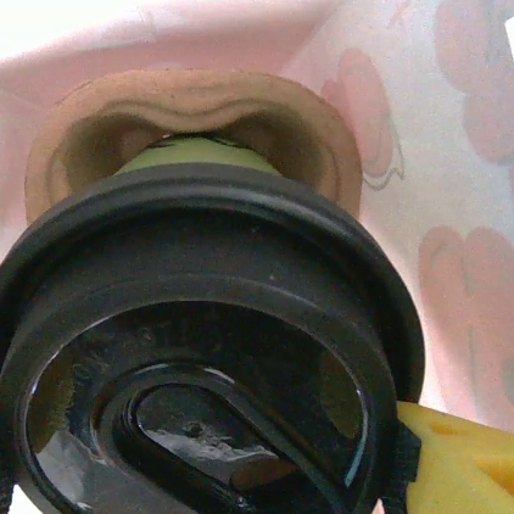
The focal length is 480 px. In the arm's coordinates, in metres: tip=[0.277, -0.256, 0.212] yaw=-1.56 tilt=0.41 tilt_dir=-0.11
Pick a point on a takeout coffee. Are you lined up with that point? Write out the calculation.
Takeout coffee: at (199, 373)
Spot straight below the gripper: (194, 425)
Error right in the image ≈ 0.000 m
Error up in the image ≈ 0.017 m
Image right, in the arm's axes = (cos(yaw), sin(yaw)) = (cos(-1.56), sin(-1.56)) = (0.011, -1.000)
Image up, in the arm's axes = (-sin(yaw), cos(yaw)) = (1.000, 0.011)
Move = error right * image right + error up * image up = 0.000 * (0.011, -1.000) + 0.017 * (1.000, 0.011) = (0.017, 0.000) m
New position = tip + move = (0.277, -0.256) + (0.017, 0.000) = (0.294, -0.256) m
Distance to move = sqrt(0.017^2 + 0.000^2) = 0.017 m
Lined up (within 0.02 m)? 0.017 < 0.02, so yes
